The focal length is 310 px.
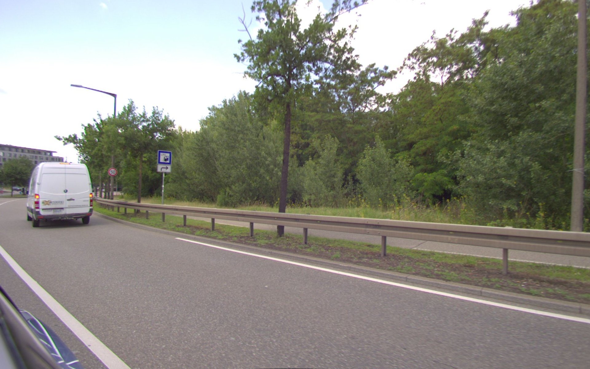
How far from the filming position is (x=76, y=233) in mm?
10969

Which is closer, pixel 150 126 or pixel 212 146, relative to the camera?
pixel 150 126

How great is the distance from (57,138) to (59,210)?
18.7m

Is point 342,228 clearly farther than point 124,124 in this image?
No

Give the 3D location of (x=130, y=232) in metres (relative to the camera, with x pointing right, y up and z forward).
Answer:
(-5.75, -1.73, 11.02)

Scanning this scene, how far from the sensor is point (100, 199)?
39.9 ft

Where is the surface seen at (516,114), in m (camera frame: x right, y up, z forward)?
(7.11, 2.10, 9.63)

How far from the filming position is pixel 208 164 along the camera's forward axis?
22.5m

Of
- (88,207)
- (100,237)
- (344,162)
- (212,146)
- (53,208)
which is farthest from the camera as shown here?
(344,162)

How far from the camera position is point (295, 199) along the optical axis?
2086cm

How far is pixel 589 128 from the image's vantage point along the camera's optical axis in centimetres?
759

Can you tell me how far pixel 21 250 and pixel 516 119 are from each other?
1422 centimetres

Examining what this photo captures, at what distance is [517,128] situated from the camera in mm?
11005

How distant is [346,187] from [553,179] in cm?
1133

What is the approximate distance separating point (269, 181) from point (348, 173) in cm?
930

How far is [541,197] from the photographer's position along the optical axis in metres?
9.15

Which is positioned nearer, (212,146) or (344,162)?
(212,146)

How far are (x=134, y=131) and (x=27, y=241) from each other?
780 centimetres

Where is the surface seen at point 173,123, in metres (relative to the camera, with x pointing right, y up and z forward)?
(-6.49, 3.26, 17.07)

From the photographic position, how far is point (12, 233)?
11.1 m

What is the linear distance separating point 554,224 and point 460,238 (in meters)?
6.85

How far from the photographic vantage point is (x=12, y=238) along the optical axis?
977cm

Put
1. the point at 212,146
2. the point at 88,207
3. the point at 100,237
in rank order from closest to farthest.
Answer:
the point at 100,237 → the point at 88,207 → the point at 212,146
